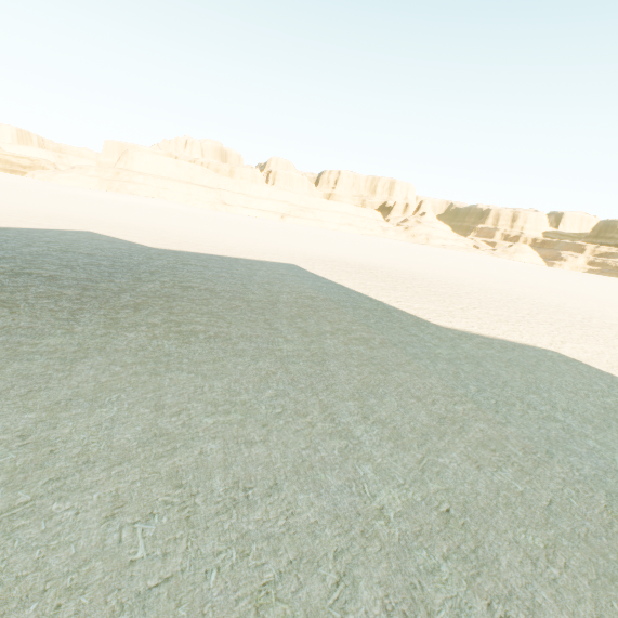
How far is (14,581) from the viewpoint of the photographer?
83.3 inches

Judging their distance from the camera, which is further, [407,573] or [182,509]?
[182,509]

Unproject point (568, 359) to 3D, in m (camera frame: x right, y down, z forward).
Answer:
(6.78, 1.34, 8.90)

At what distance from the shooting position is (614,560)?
2951 mm

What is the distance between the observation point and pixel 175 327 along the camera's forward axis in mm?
6662

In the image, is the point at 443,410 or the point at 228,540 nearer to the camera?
the point at 228,540

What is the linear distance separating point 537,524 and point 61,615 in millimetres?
3812

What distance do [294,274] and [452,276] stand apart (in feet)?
51.6

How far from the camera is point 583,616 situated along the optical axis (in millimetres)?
2430

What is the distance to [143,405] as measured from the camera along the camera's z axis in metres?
4.08

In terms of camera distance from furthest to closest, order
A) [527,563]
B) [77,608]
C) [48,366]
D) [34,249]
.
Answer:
[34,249] > [48,366] > [527,563] > [77,608]

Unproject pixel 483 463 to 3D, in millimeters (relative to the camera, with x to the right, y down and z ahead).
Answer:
(2049, 1822, 4003)

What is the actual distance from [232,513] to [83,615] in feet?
3.51

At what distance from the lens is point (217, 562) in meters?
2.41

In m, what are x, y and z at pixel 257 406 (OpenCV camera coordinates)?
(-0.66, 1.26, 4.43)

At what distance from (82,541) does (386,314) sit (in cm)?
914

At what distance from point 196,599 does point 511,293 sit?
76.3 feet

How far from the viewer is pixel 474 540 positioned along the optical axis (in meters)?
2.93

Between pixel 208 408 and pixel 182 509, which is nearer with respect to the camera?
pixel 182 509

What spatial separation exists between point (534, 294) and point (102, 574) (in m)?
26.2

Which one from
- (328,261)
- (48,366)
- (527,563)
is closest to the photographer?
(527,563)

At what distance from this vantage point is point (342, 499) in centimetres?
315

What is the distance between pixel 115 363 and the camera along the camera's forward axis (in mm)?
4946
